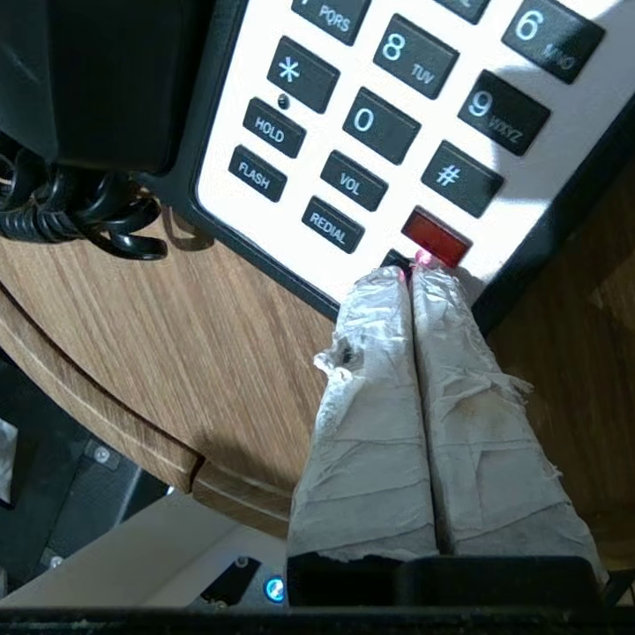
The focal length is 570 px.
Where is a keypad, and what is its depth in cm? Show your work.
Pixel: (415, 58)
Endpoints: (383, 37), (446, 77)
Size in the image = sqrt((446 - 383)**2 + (77 - 37)**2) = 75 px
True size ~ 1.4 cm
Distance from the camera = focal length * true size / size in the image = 570 * 1.4 / 75 = 10.6 cm
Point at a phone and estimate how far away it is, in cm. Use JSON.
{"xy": [365, 133], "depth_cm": 11.8}
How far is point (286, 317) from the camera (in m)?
0.188
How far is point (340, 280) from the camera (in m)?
0.140
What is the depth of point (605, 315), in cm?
15.1
